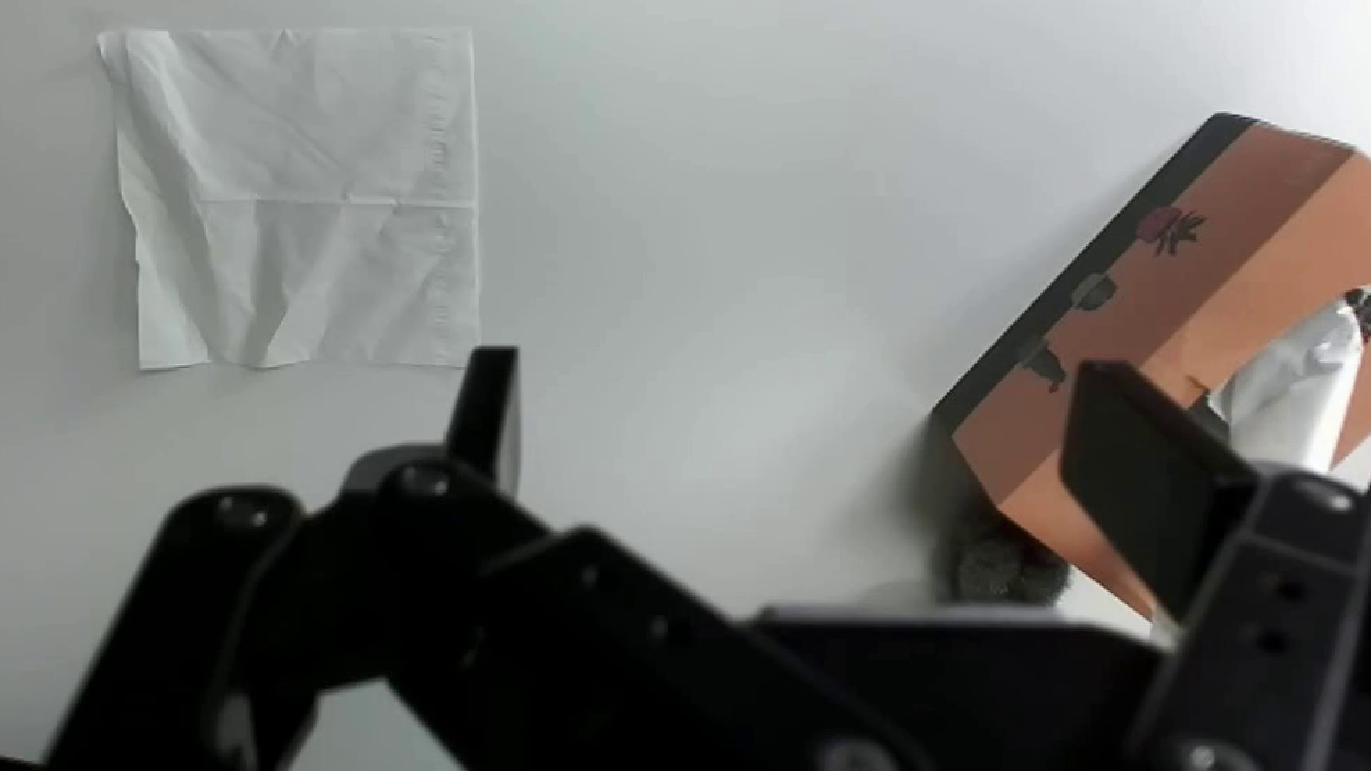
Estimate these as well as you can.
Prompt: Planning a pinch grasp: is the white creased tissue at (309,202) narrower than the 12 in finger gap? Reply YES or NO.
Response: YES

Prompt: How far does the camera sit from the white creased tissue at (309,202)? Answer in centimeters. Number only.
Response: 62

